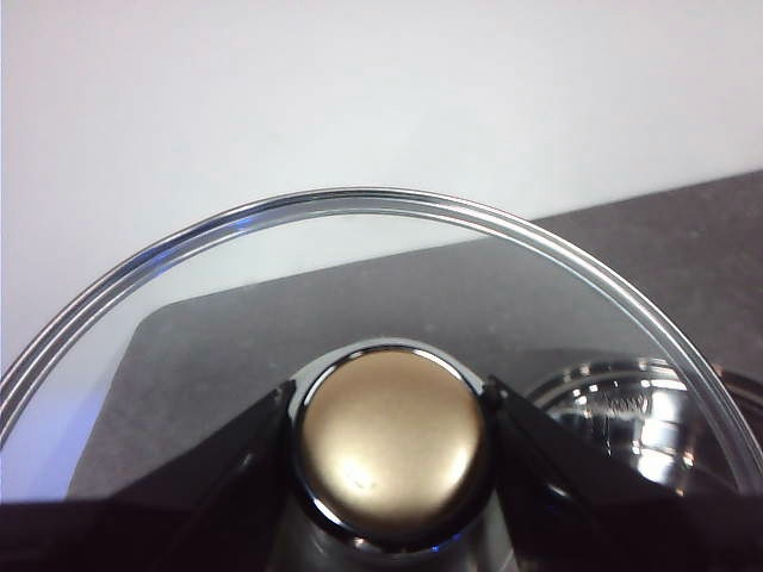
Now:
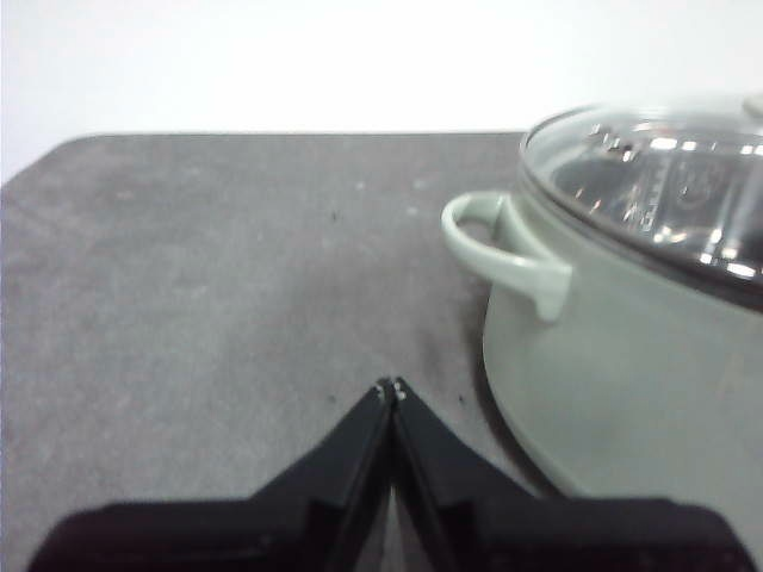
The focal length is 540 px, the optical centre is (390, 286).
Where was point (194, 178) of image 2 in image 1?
[258, 359]
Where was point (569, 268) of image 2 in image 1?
out of view
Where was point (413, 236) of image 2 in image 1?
hidden
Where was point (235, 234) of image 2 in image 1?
hidden
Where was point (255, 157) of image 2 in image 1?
[301, 322]
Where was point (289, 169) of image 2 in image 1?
[330, 334]
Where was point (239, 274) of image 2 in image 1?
hidden
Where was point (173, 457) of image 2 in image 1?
out of view
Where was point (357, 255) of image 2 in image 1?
hidden
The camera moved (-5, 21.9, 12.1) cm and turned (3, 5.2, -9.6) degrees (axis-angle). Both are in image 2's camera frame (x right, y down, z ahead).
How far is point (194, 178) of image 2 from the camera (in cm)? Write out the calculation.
Match in image 1: (258, 359)
Lens distortion: small
Without the rotation = (258, 359) rotated by (-3, -5.2, 9.6) degrees = (190, 362)
Disparity in y = 362 - 178 = 184 px
Pixels from centre = 362 - 286 = 76 px
Depth = (focal length * move down - pixels from centre * move ahead) / disparity = (540 * 21.9 - 76 * 12.1) / 184 = (11826 - 919.6) / 184 = 10906.4 / 184 = 59.3 cm
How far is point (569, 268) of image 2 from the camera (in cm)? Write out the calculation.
Match in image 1: out of view, so can't triangulate
Depth ≈ 19.9 cm
